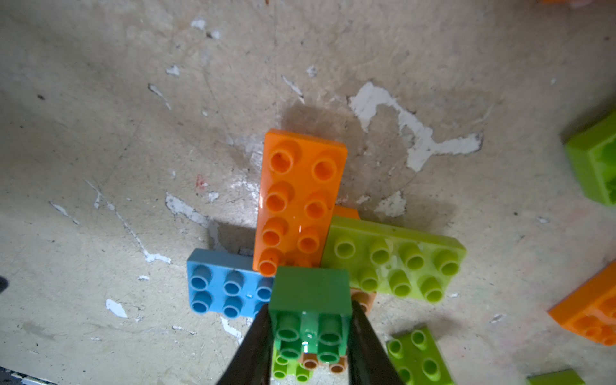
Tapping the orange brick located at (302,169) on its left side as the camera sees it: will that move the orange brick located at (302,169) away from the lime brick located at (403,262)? no
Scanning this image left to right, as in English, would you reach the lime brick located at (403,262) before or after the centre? after
